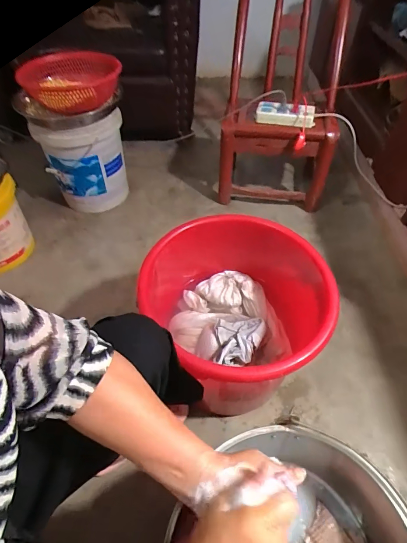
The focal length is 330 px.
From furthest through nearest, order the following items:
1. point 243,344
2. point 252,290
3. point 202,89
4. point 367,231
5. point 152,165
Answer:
1. point 202,89
2. point 152,165
3. point 367,231
4. point 252,290
5. point 243,344

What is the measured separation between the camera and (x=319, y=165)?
1102 millimetres

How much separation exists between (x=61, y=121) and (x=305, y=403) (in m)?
0.984

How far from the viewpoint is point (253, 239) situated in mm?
745

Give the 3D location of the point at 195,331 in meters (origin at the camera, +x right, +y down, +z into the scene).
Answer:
(-0.017, 0.133, 0.728)

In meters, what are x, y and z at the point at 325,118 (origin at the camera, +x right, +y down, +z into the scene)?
(0.407, -0.509, 1.100)

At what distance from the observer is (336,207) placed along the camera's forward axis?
1344mm

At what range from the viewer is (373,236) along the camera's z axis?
47.08 inches

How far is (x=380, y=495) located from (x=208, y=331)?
1.286 ft

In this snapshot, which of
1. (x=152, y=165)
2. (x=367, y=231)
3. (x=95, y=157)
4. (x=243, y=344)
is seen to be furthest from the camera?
(x=152, y=165)

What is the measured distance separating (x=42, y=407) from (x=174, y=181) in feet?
3.742

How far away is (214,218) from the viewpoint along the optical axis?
711 millimetres

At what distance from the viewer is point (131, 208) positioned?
1241mm

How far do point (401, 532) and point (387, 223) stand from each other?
0.976 m

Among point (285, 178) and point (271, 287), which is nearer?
point (271, 287)

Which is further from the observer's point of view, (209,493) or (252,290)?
(252,290)

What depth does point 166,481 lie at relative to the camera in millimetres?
336

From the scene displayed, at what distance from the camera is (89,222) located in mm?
1197

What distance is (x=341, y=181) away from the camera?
140.1 cm

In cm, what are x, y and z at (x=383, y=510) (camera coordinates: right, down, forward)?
(25.6, 34.1, 47.0)

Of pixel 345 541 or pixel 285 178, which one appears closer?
pixel 345 541

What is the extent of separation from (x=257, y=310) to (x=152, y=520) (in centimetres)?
51.5

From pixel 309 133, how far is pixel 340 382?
730 millimetres
